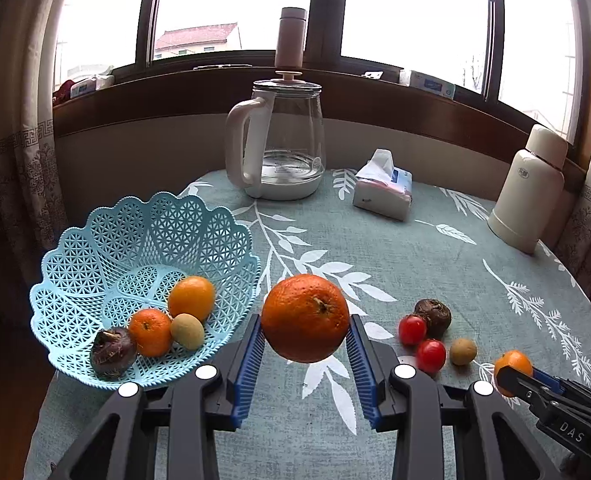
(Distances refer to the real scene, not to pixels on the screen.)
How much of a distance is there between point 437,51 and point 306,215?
71.2cm

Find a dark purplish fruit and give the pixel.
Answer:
(112, 352)

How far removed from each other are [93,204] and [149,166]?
280 mm

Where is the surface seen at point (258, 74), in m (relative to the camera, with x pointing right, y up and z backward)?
(-0.086, 0.380, -0.521)

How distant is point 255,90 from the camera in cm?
35.8

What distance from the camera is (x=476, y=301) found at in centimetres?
27.0

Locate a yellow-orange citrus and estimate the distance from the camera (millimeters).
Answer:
[191, 297], 200 millimeters

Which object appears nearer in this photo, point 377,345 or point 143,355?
point 377,345

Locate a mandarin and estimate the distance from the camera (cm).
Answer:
(150,332), 17.0 cm

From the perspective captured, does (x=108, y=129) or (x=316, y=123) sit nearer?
(x=316, y=123)

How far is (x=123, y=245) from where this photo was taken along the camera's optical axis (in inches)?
10.04

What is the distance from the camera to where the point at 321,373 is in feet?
0.635

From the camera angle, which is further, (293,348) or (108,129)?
(108,129)

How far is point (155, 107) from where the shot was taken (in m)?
0.554

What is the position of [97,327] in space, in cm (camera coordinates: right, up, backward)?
(-18.6, -7.8, -18.8)

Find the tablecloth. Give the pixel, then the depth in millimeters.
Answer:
[392, 249], 335 millimeters

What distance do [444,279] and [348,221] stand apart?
0.519 ft

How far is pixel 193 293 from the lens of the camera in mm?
202

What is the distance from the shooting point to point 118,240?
0.253 meters

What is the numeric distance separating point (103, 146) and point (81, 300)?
633 millimetres

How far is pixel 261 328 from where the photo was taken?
11.0 centimetres

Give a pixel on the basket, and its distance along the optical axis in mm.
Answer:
(103, 249), 238 mm
